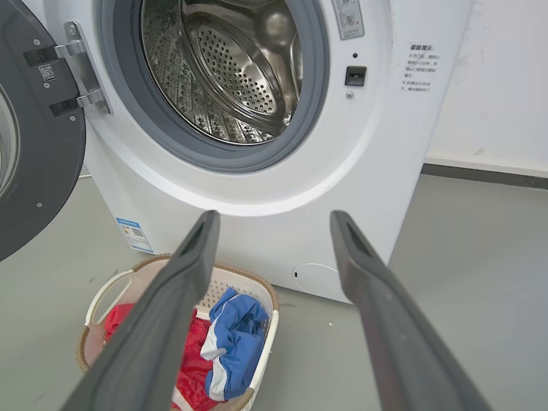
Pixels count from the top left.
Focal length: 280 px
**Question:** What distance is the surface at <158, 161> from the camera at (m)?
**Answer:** 0.523m.

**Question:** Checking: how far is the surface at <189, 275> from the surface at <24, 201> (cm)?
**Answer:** 50.2cm.

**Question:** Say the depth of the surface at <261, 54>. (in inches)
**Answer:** 27.8in.

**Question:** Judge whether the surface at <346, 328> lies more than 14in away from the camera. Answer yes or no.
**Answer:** Yes.

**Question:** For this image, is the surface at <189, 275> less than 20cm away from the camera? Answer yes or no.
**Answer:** Yes.

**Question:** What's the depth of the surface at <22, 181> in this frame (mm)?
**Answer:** 411mm.

